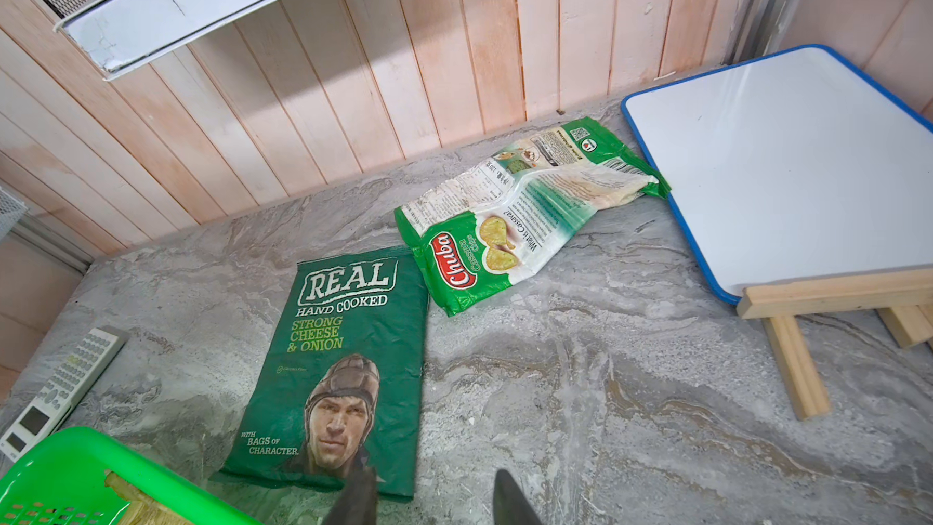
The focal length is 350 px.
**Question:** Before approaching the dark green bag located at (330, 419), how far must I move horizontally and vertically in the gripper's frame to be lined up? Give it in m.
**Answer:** left 0.101 metres, down 0.165 metres

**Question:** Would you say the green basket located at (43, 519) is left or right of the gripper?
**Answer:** left

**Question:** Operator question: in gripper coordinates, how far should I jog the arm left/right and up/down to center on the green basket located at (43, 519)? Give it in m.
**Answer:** left 0.361 metres, down 0.233 metres

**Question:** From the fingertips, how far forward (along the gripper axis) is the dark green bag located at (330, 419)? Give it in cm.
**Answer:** approx. 18.3 centimetres

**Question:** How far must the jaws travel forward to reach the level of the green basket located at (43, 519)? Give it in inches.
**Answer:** approx. 5.2 inches

